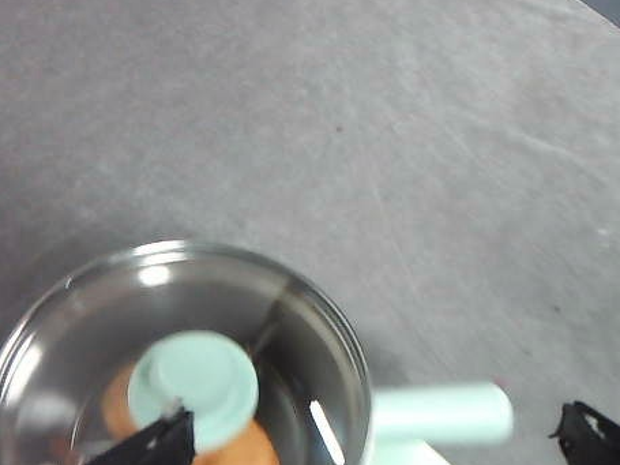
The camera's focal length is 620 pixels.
Input: Measure the gap from the fingertips to the lid @ x=49, y=408.
[1] 90.5 cm
[2] 42.0 cm
[3] 19.5 cm
[4] 9.1 cm
Output: 3
